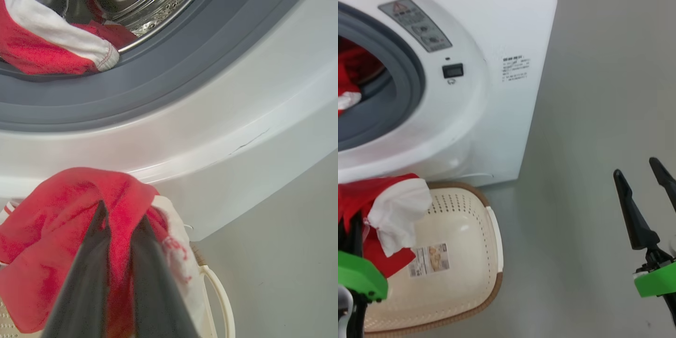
In the comparison between point (x=261, y=24) and point (x=78, y=106), the closer to the camera is point (x=261, y=24).
Point (x=15, y=120) has a depth from the camera of 6.2 in.
Between point (x=249, y=244) and point (x=78, y=106), the distance is 19.8 in.
The camera is separated from point (x=50, y=130) by 6.9 in.
In this image, the depth of point (x=52, y=165) is roughly 8.2 in.
Point (x=267, y=319) appears at a camera distance of 18.7 in.
The vector from point (x=267, y=319) to point (x=15, y=120) has a length of 21.5 in.
The distance separating point (x=261, y=24) and point (x=50, y=130) is roughly 6.4 in.
